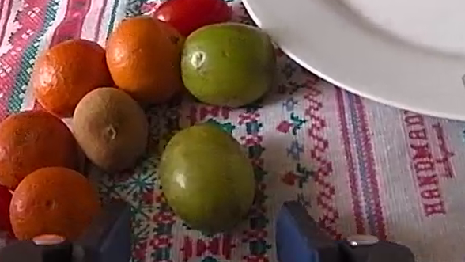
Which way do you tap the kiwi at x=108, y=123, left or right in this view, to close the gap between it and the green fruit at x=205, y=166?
right

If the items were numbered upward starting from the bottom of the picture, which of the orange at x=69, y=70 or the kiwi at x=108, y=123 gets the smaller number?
the kiwi

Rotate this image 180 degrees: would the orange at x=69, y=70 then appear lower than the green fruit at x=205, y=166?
yes

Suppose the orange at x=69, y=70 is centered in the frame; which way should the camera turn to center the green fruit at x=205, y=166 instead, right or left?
right

